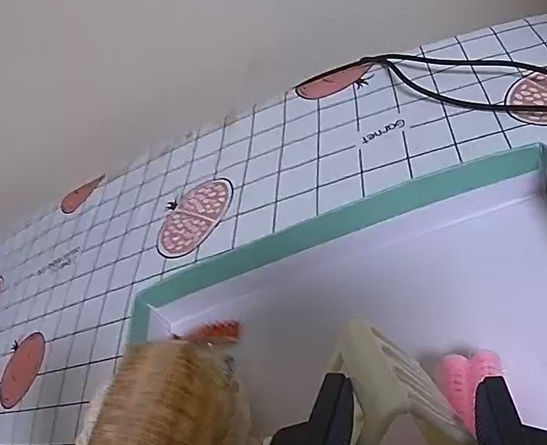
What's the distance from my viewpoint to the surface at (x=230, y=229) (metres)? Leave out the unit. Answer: 0.313
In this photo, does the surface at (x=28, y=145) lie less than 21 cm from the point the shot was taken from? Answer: No
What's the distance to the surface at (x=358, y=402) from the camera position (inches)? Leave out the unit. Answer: 4.3
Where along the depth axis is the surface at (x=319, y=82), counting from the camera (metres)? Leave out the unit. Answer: 0.386
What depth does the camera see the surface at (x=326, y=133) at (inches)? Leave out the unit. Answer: 13.1
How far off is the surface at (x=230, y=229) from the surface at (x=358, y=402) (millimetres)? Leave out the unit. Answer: 212
